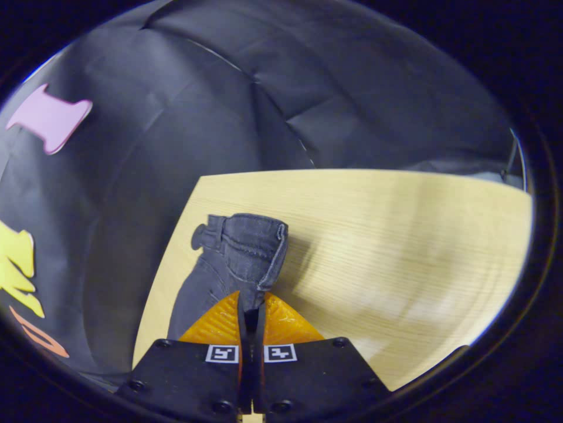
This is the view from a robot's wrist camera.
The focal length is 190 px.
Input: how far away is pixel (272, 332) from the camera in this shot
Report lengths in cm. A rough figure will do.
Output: Roughly 8 cm.
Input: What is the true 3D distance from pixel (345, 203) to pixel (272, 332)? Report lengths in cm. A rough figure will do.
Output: Roughly 14 cm.
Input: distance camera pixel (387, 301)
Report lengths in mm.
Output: Roughly 116 mm.
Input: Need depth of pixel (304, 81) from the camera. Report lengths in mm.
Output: Roughly 510 mm.
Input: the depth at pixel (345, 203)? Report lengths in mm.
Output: Roughly 176 mm.
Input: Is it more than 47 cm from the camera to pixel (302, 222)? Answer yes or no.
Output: No.
